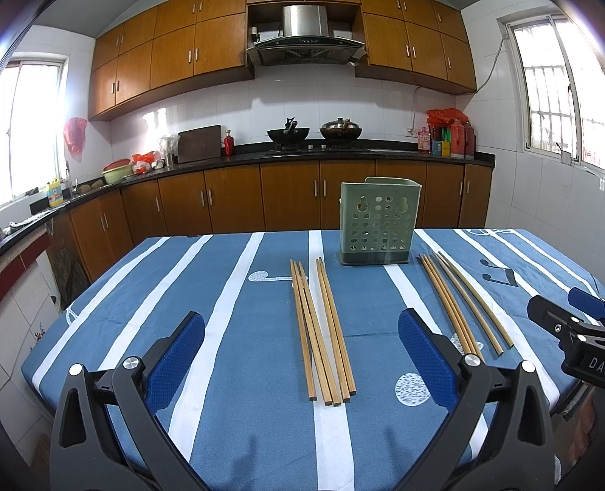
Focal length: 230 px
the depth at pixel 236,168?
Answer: 1393mm
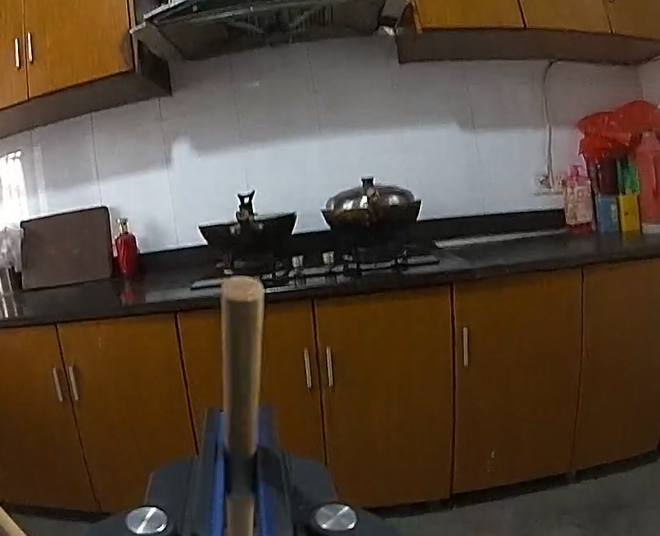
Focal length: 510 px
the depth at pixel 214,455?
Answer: 98mm
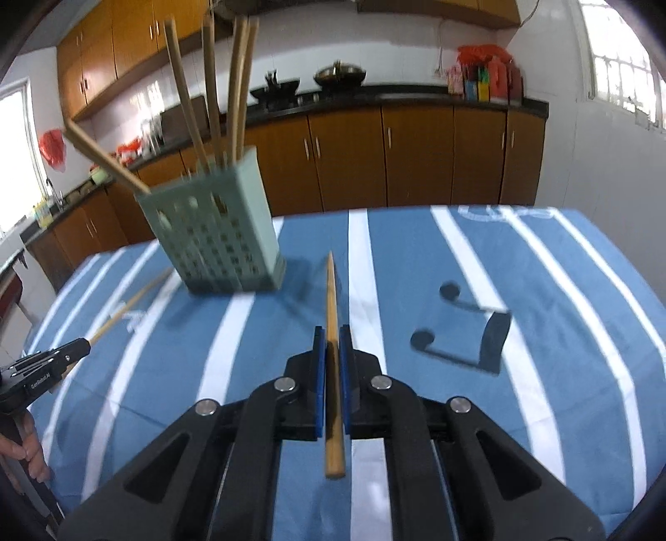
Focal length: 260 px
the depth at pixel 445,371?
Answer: 176mm
